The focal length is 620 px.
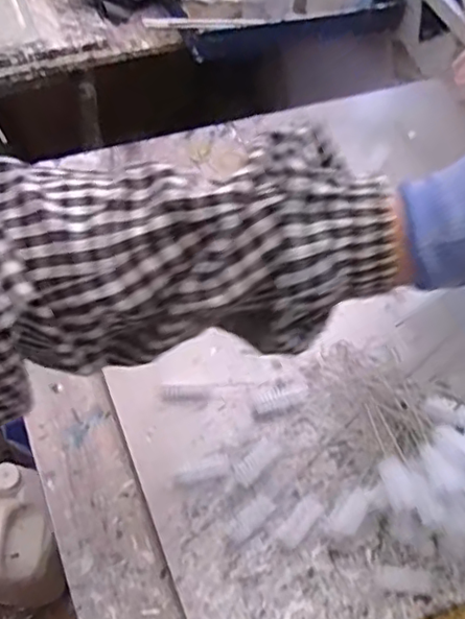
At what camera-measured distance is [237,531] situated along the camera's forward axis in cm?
50.9

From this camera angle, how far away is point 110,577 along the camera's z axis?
492mm

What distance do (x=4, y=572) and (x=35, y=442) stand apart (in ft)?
1.50

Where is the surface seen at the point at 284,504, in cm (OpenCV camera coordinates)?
(4.5, 17.1, 52.7)

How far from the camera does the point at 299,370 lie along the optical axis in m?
0.61

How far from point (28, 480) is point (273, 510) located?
1.906 feet

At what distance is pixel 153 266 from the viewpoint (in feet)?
0.93

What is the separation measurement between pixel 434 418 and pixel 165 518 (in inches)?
9.57

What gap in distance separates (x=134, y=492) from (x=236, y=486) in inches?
3.59

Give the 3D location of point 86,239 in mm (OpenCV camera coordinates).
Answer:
(-65, -30, 276)

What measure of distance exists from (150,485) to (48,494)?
0.09 m

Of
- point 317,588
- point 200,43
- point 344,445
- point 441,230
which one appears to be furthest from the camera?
point 200,43

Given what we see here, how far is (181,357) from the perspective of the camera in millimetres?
607

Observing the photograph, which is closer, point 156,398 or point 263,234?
point 263,234

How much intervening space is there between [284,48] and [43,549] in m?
0.86

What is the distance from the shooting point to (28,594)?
3.629 ft

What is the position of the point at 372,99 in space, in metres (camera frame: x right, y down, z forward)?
(0.187, -0.278, 0.882)

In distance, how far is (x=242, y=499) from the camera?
0.52 metres

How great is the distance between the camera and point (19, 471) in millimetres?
972

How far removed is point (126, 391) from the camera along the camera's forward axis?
1.895 ft

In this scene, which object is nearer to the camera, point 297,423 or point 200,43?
point 297,423

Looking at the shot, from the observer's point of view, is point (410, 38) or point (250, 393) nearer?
point (250, 393)

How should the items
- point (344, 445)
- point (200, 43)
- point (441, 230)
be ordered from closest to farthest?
point (441, 230) < point (344, 445) < point (200, 43)
